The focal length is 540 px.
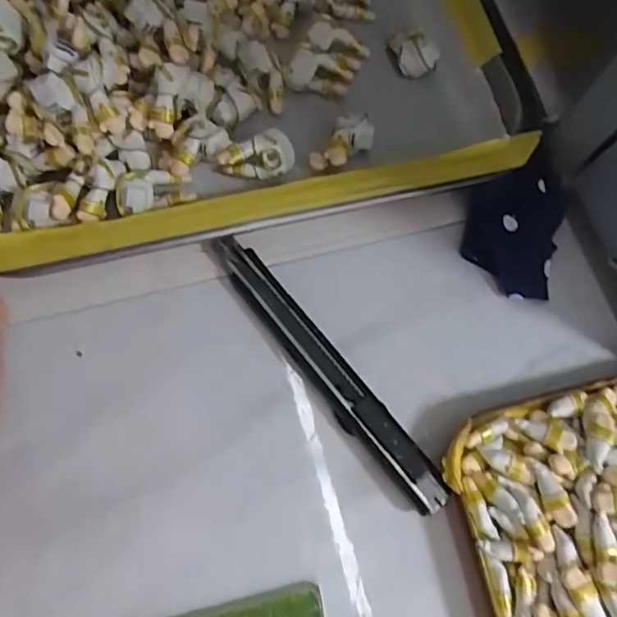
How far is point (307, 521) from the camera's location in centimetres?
19.6

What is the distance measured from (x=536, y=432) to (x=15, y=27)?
0.837ft

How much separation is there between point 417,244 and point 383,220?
2.1 centimetres

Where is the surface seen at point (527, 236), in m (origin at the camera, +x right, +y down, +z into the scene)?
(0.097, -0.032, 0.240)

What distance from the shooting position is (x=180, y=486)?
0.642 feet

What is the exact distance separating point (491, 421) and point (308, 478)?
0.073 meters

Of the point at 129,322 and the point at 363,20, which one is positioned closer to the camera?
the point at 129,322

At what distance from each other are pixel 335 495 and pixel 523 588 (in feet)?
0.229

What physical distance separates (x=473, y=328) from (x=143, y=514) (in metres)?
0.149

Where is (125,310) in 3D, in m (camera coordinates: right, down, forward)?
(-0.074, 0.001, 0.218)

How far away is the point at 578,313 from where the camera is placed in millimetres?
236

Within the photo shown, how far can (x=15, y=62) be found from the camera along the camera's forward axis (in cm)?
22.2

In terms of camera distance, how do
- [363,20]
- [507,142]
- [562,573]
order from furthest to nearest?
[363,20], [507,142], [562,573]

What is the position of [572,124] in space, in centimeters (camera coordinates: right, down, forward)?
(11.5, -8.1, 23.7)

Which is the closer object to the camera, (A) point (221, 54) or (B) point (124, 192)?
(B) point (124, 192)

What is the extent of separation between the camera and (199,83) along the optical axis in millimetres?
228

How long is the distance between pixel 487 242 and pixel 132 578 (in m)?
0.193

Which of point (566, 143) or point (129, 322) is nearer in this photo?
point (129, 322)

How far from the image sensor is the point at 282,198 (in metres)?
0.217

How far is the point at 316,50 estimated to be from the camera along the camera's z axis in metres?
0.251

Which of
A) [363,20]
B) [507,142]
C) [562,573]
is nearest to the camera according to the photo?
[562,573]

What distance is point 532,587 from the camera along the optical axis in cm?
18.3

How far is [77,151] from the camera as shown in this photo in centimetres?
21.5
